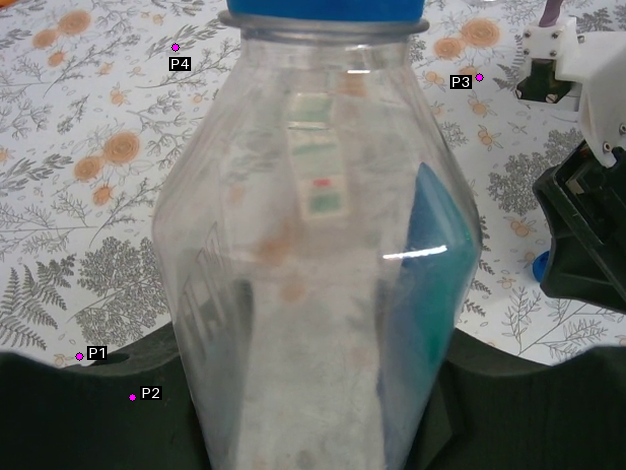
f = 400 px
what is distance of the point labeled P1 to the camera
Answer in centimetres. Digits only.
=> 35.3
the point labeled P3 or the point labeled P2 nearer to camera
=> point labeled P2
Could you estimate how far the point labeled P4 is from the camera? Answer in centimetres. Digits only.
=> 45.9
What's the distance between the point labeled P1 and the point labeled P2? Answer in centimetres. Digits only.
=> 36.4
